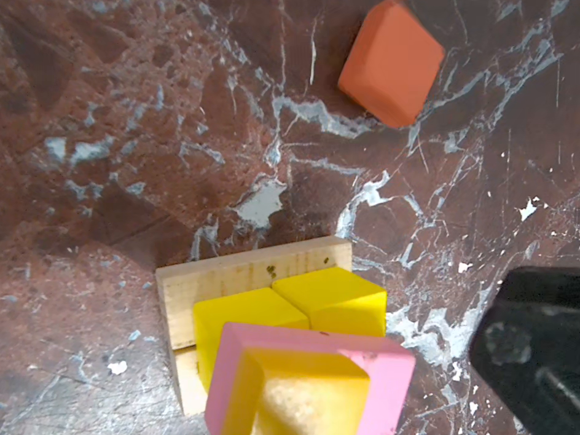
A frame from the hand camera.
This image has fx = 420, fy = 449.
Suppose the picture is drawn on a screen starting at its top row. Which shows up first, the orange cube at (395, 59) or the skewed pink brick at (387, 362)? Answer: The orange cube.
Cutting the print down the middle and keeping only the left piece, would you still have most of the skewed pink brick at (387, 362)? Answer: No.
